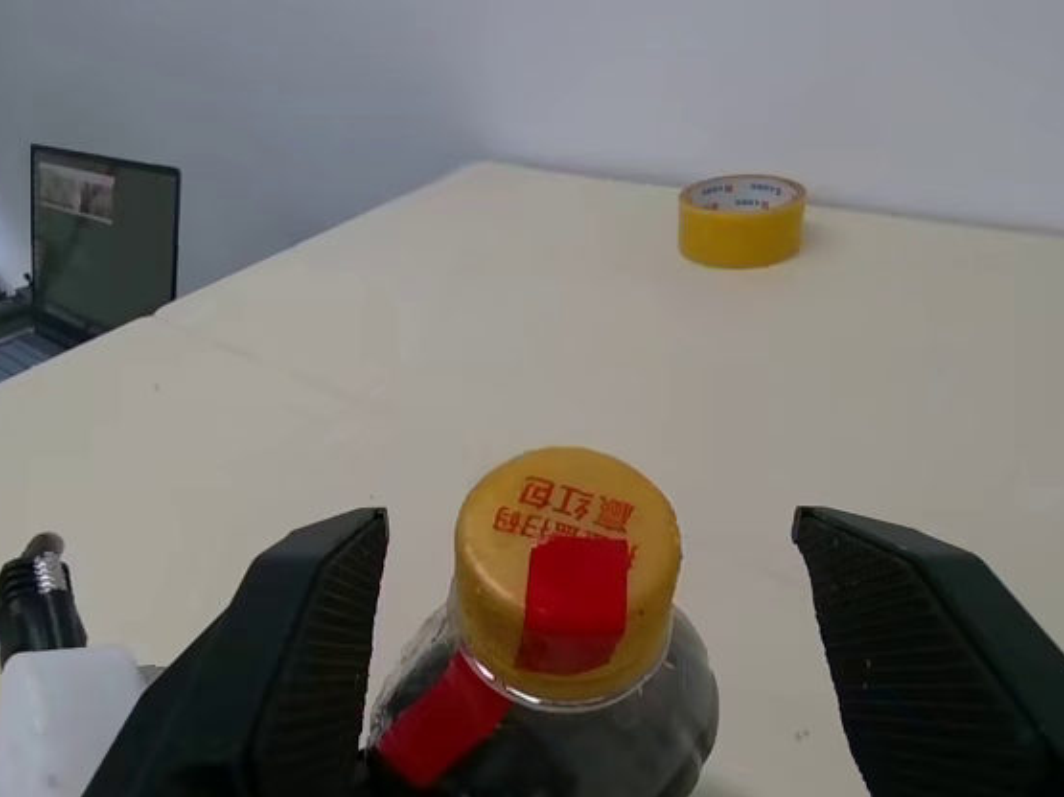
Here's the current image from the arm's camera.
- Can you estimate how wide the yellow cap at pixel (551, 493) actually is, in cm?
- Around 2.9 cm.
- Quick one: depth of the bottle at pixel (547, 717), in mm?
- Around 106 mm.
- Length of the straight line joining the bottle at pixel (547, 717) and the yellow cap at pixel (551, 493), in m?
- Around 0.032 m.
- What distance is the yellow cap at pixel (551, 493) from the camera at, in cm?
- Around 10.4 cm.
